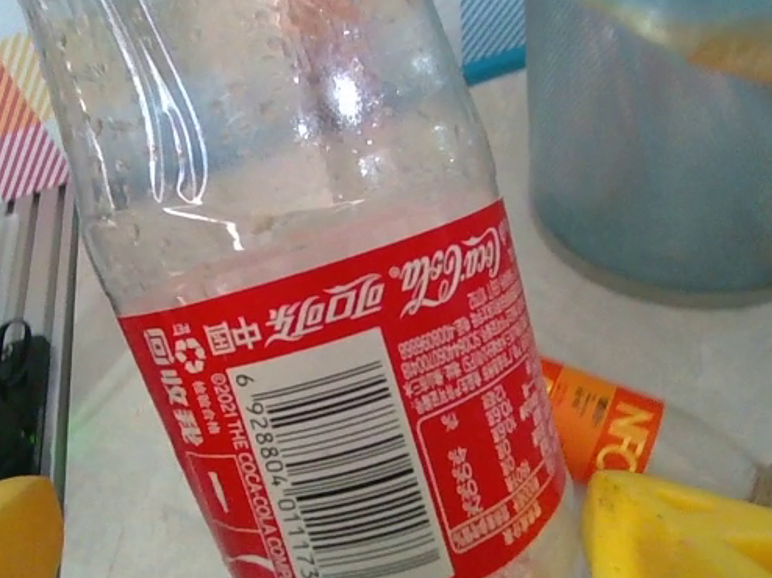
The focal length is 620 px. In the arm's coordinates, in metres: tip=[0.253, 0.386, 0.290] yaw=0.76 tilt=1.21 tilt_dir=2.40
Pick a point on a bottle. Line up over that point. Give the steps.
Bottle: pixel (294, 222)
Going straight down, the gripper lands at: (319, 507)
Gap right in the image ≈ 0.004 m
Gap up in the image ≈ 0.018 m
Image right, in the arm's axes = (cos(yaw), sin(yaw)) = (cos(0.76), sin(0.76)) = (0.725, 0.689)
Image up, in the arm's axes = (-sin(yaw), cos(yaw)) = (-0.689, 0.725)
Move = gap right × image right + gap up × image up = 0.004 × (0.725, 0.689) + 0.018 × (-0.689, 0.725) = (-0.010, 0.016) m
Target = tip + move = (0.253, 0.386) + (-0.010, 0.016) = (0.243, 0.402) m
Length of the move = √((-0.010)² + 0.016²) = 0.019 m
Lined up before moving (within 0.02 m)? 0.019 < 0.02, so yes
